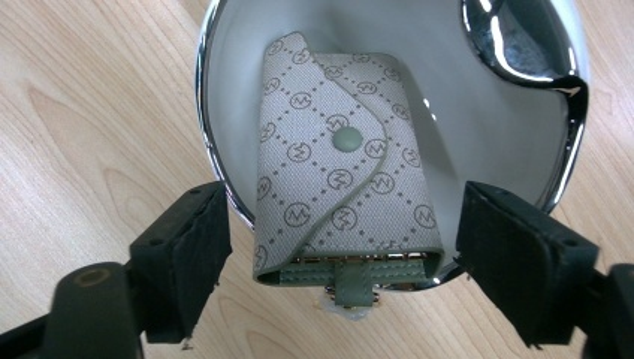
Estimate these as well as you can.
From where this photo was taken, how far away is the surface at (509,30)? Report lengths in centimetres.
About 8.4 cm
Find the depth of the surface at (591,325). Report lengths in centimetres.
About 6.2 cm
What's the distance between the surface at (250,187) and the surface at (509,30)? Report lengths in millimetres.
About 98 mm
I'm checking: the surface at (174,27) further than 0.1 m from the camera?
Yes
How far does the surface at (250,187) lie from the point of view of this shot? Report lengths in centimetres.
About 12.8 cm
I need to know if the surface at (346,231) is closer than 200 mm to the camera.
Yes
